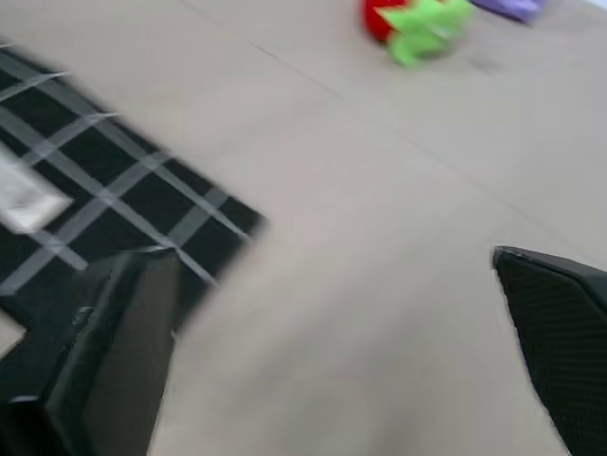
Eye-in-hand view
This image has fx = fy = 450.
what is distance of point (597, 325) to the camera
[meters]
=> 0.071 m
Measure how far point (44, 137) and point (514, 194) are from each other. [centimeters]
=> 30.1 cm
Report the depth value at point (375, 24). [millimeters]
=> 380 mm
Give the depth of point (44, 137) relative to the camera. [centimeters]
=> 25.7 cm
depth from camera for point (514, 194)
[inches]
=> 12.2 in
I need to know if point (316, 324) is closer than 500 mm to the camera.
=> yes
